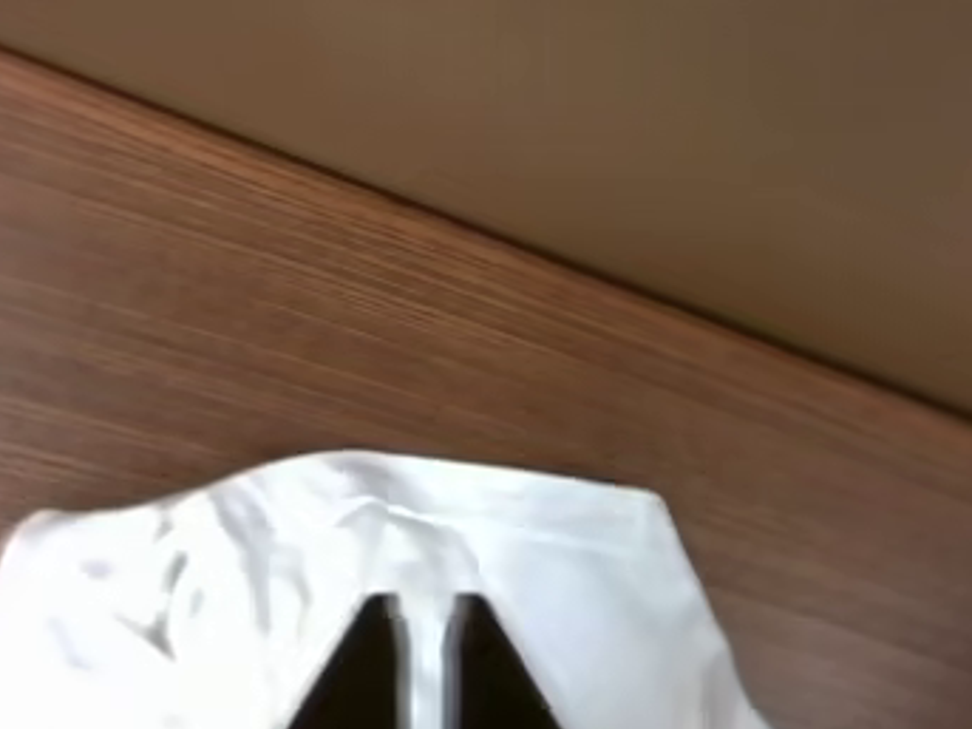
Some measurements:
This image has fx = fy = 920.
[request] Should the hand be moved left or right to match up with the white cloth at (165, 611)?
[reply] left
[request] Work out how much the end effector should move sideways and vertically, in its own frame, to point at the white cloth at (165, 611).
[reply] 7.8 cm to the left / 12.1 cm down
